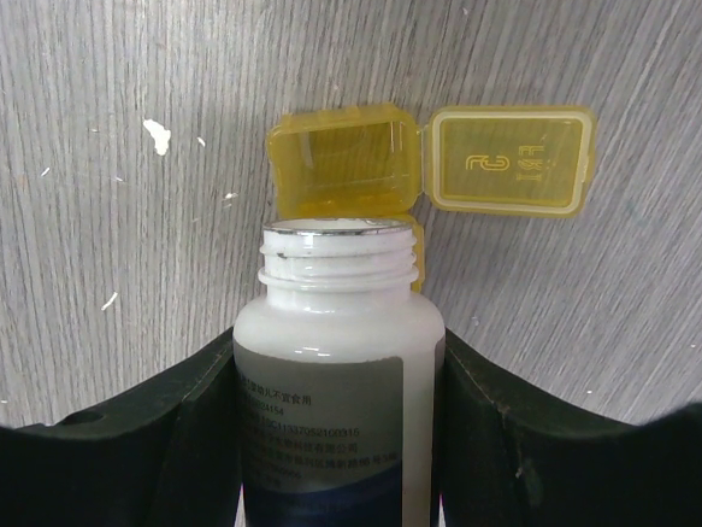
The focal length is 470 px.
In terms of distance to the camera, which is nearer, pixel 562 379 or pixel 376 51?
pixel 376 51

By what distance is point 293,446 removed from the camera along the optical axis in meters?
0.10

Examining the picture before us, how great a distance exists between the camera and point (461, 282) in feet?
0.58

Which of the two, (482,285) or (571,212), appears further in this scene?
(482,285)

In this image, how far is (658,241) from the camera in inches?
6.84

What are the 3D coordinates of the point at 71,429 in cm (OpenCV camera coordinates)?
(-3.7, 2.2, 6.2)

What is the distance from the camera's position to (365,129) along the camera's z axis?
126 millimetres

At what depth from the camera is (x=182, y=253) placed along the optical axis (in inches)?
6.35

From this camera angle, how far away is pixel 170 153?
0.14 meters

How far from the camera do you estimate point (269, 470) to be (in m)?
0.10

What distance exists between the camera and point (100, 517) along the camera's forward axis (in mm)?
58

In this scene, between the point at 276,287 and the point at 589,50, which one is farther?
the point at 589,50

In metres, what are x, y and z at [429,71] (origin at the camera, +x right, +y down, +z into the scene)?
(0.023, -0.056, 0.139)

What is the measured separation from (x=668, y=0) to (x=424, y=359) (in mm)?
126

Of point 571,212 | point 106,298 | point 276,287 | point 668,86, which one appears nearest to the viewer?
point 276,287

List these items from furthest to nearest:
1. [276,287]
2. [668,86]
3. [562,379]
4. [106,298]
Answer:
[562,379] → [106,298] → [668,86] → [276,287]

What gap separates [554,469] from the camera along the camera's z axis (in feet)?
0.17

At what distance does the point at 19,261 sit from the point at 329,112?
117mm

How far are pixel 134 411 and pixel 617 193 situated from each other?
161 millimetres

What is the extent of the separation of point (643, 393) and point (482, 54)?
0.17 meters

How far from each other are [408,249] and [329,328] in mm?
25

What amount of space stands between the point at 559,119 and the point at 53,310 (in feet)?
0.57

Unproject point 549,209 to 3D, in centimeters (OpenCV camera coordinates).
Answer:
(5.3, -1.4, 12.6)
